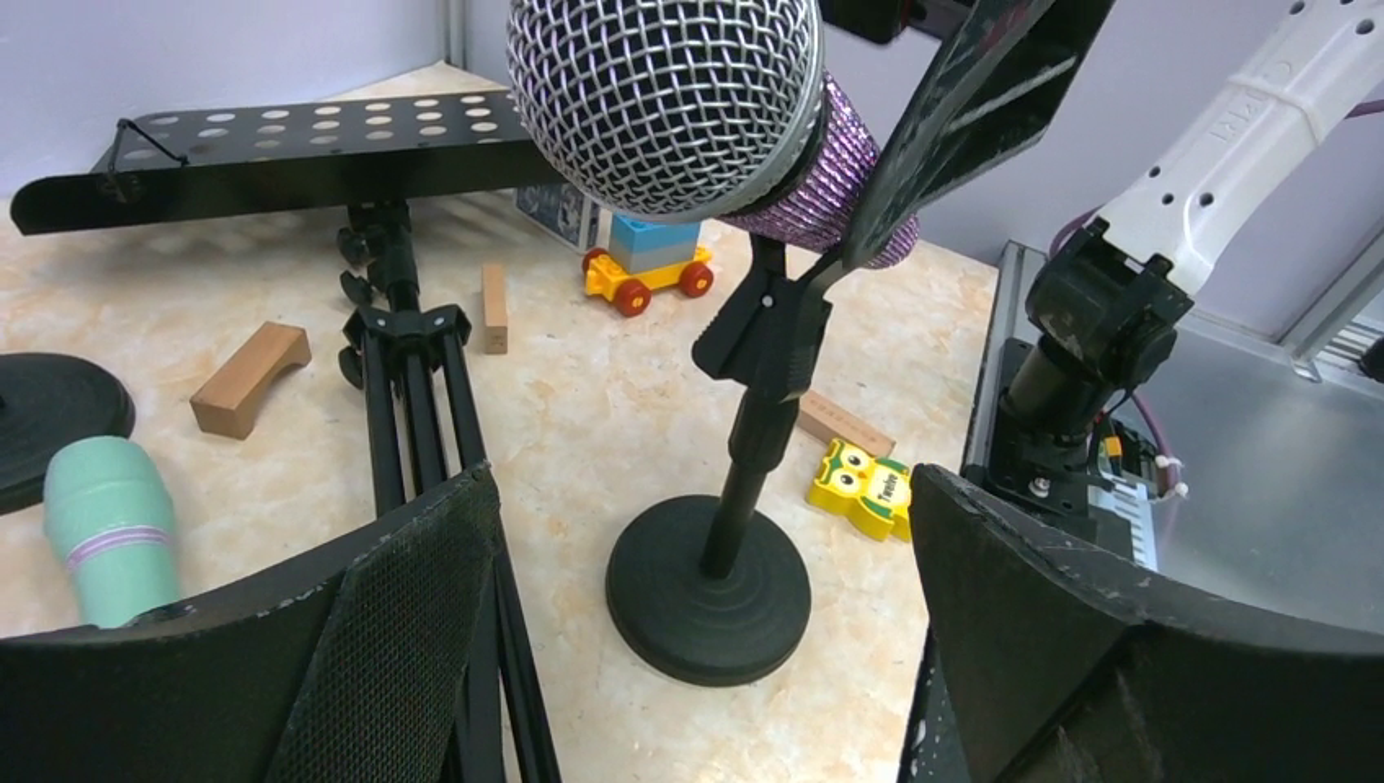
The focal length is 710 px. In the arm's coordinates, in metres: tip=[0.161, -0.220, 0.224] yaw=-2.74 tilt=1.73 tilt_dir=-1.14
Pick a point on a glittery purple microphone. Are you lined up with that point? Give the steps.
Glittery purple microphone: pixel (689, 115)
Going straight down, the gripper lands: below the picture
Offset right in the picture ≈ -0.012 m
Offset up in the picture ≈ 0.071 m
Picture right, in the arm's axes = (cos(yaw), sin(yaw)) = (cos(-2.74), sin(-2.74)) = (-0.920, -0.391)
Picture up, in the arm's axes = (-sin(yaw), cos(yaw)) = (0.391, -0.920)
Move = offset right × picture right + offset up × picture up = -0.012 × (-0.920, -0.391) + 0.071 × (0.391, -0.920) = (0.039, -0.061) m
Target = tip + move = (0.161, -0.220) + (0.039, -0.061) = (0.200, -0.281) m
Length of the move = √(0.039² + (-0.061)²) = 0.072 m
Lined up (within 0.02 m)? 0.072 ≥ 0.02, so no
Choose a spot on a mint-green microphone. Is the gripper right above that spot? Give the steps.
Mint-green microphone: pixel (108, 504)
Going straight down, the gripper lands: below the picture
Offset right in the picture ≈ -0.237 m
Offset up in the picture ≈ 0.099 m
Picture right, in the arm's axes = (cos(yaw), sin(yaw)) = (cos(-2.74), sin(-2.74)) = (-0.920, -0.391)
Picture up, in the arm's axes = (-sin(yaw), cos(yaw)) = (0.391, -0.920)
Move = offset right × picture right + offset up × picture up = -0.237 × (-0.920, -0.391) + 0.099 × (0.391, -0.920) = (0.257, 0.002) m
Target = tip + move = (0.161, -0.220) + (0.257, 0.002) = (0.418, -0.218) m
Length of the move = √(0.257² + 0.002²) = 0.257 m
Lined up (within 0.02 m)? 0.257 ≥ 0.02, so no
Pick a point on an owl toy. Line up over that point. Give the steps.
Owl toy: pixel (857, 490)
Going straight down, the gripper lands: below the picture
Offset right in the picture ≈ 0.128 m
Offset up in the picture ≈ 0.190 m
Picture right, in the arm's axes = (cos(yaw), sin(yaw)) = (cos(-2.74), sin(-2.74)) = (-0.920, -0.391)
Picture up, in the arm's axes = (-sin(yaw), cos(yaw)) = (0.391, -0.920)
Move = offset right × picture right + offset up × picture up = 0.128 × (-0.920, -0.391) + 0.190 × (0.391, -0.920) = (-0.043, -0.225) m
Target = tip + move = (0.161, -0.220) + (-0.043, -0.225) = (0.118, -0.445) m
Length of the move = √((-0.043)² + (-0.225)²) = 0.229 m
Lined up to begin with (within 0.02 m)? 0.229 ≥ 0.02, so no
